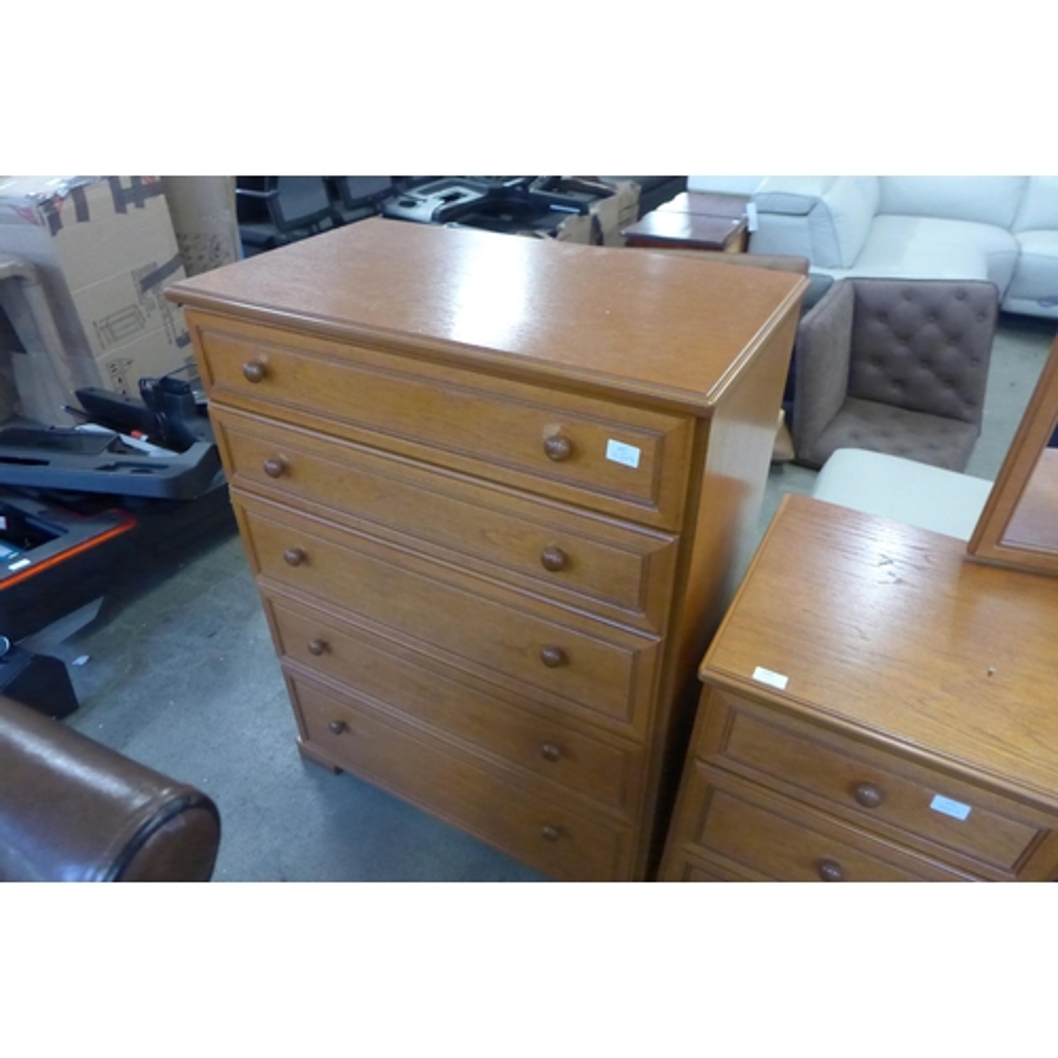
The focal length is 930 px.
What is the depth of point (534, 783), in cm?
162.2
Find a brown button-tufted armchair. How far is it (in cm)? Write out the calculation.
Location: (894, 369)
Opposite edges: (792, 424), (997, 312)
Size in the image = √((997 - 792)² + (424 - 312)²) = 234 px
True size ≈ 68.8 cm
Distance from the camera = focal length · true size / size in the image = 930 · 68.8 / 234 = 273.4 cm
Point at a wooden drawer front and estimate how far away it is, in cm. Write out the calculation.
Location: (464, 420)
Opposite edges: (206, 356), (684, 475)
Size in the image = √((684 - 206)² + (475 - 356)²) = 493 px
True size ≈ 68.1 cm
Distance from the camera = focal length · true size / size in the image = 930 · 68.1 / 493 = 128.5 cm
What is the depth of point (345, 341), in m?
1.32
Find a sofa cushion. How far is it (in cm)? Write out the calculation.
Location: (938, 250)
Opposite edges: (864, 246), (1016, 254)
Size in the image = √((1016 - 864)² + (254 - 246)²) = 152 px
True size ≈ 58.3 cm
Distance from the camera = focal length · true size / size in the image = 930 · 58.3 / 152 = 356.7 cm
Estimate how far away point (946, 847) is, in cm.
130.0
